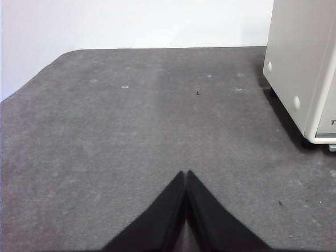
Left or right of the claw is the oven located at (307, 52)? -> Should be right.
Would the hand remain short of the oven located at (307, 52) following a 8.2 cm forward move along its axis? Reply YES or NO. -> YES
